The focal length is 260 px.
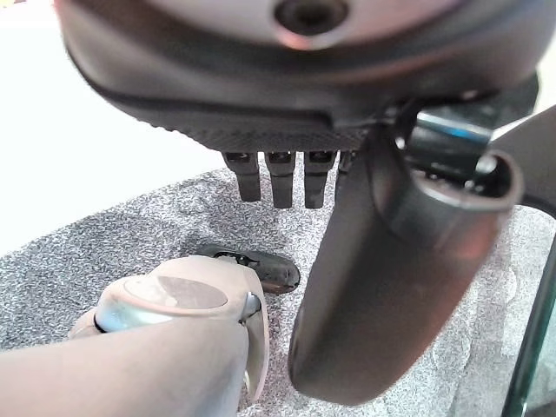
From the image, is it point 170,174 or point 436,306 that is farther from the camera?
point 170,174

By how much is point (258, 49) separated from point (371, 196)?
36 millimetres

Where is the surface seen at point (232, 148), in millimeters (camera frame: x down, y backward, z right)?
(-24, -89, -20)

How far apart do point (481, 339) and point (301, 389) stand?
63.0cm

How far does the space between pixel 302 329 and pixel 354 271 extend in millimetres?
34

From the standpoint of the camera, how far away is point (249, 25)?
42 millimetres

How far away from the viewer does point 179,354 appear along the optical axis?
0.13 m

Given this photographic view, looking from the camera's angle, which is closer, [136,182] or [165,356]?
[165,356]

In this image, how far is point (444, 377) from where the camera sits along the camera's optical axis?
0.52 metres

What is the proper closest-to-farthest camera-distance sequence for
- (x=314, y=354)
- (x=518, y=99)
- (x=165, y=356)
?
(x=518, y=99) < (x=314, y=354) < (x=165, y=356)

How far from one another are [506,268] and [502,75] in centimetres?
69.9

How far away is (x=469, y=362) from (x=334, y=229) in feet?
2.14

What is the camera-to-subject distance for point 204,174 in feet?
1.52

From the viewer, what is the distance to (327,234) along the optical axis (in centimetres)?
7.6

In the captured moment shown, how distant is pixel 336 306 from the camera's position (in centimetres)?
6.8

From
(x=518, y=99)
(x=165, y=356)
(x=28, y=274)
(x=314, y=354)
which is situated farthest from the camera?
(x=28, y=274)

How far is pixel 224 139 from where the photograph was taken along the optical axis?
8.0 centimetres

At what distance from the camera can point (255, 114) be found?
58 mm

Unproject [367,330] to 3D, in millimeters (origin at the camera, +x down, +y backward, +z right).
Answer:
(29, -69, 20)

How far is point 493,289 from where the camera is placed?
0.56 metres

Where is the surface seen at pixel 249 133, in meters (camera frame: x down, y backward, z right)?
(-0.023, -0.071, -0.011)

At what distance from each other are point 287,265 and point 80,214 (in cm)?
34.9

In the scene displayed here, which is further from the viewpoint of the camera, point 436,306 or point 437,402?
point 437,402
